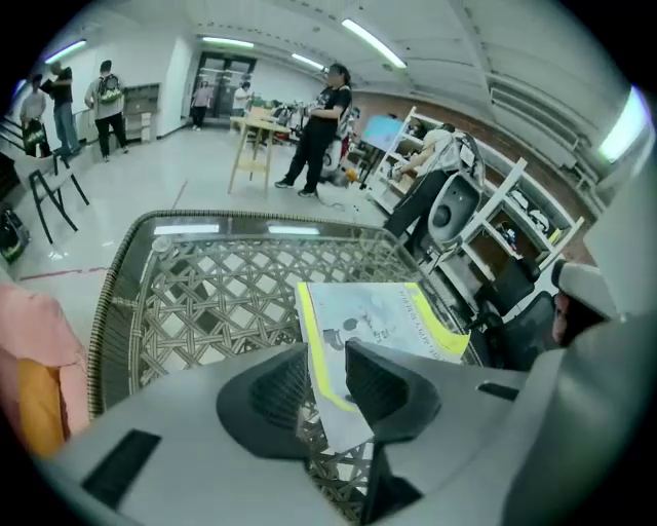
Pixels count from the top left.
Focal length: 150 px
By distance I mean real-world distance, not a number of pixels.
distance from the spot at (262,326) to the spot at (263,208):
5ft
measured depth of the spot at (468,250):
6ft
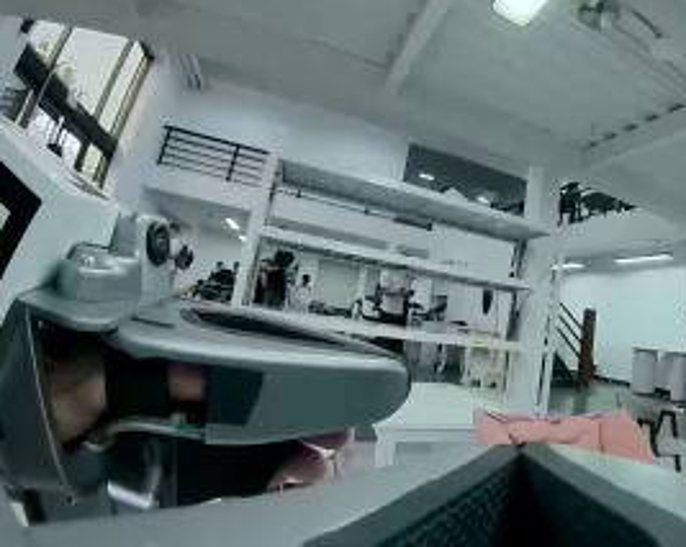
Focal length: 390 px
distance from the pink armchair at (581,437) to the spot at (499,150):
9ft
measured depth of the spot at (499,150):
10ft
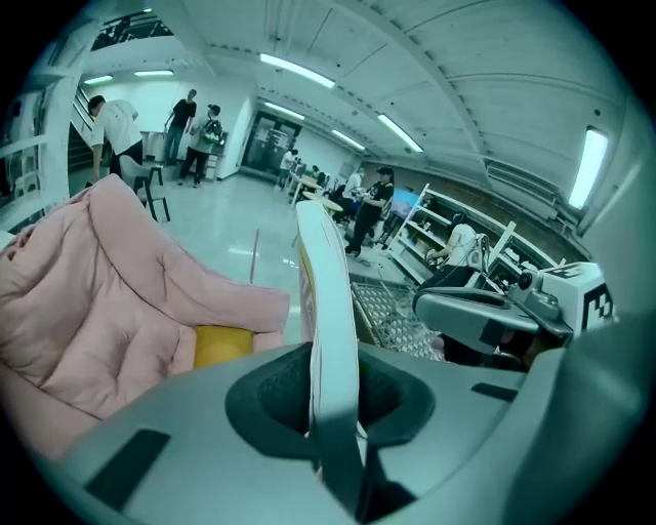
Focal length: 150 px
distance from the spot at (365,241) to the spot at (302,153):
14ft
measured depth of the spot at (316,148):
16ft
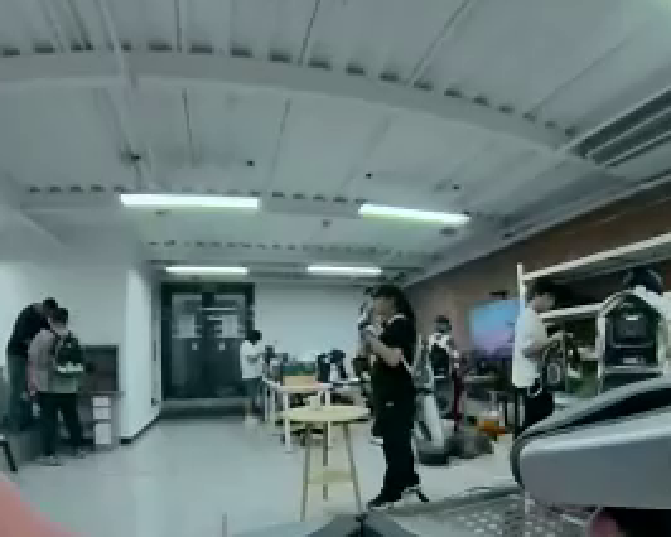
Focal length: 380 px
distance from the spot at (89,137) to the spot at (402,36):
9ft
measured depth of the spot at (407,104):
8ft
